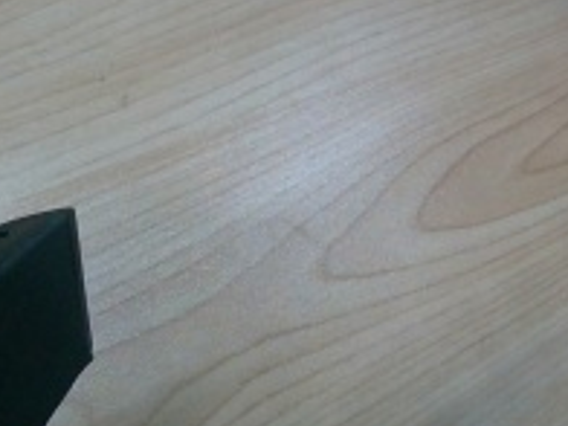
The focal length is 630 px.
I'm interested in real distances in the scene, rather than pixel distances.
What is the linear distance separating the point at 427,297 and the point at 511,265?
0.025 meters

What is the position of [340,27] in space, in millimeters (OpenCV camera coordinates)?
(17, -54, 181)

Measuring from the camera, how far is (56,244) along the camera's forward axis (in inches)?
3.28

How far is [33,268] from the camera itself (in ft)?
0.256

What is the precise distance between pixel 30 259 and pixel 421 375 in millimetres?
84

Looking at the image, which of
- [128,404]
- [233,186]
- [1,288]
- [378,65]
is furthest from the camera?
[378,65]

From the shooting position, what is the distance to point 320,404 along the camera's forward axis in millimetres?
124

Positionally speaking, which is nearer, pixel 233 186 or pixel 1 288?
pixel 1 288

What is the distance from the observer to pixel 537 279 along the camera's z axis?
0.148m

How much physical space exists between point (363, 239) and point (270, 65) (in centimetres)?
5.5

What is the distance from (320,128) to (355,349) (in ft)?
0.190

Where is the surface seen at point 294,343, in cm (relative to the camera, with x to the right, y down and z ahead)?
(0.2, 2.7, 12.9)

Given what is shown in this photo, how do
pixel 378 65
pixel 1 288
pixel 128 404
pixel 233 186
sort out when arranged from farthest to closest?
pixel 378 65
pixel 233 186
pixel 128 404
pixel 1 288

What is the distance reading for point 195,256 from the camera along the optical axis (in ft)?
0.445

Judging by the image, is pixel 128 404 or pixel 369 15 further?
pixel 369 15

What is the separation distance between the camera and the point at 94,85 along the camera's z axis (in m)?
0.154

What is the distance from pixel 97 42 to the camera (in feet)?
0.529

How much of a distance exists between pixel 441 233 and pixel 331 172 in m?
0.031

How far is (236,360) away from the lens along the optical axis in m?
0.125

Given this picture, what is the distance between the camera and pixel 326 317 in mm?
133

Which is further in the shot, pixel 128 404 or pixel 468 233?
pixel 468 233

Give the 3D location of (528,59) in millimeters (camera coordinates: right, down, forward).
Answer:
(76, -48, 190)

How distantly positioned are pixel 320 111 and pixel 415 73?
0.112 ft
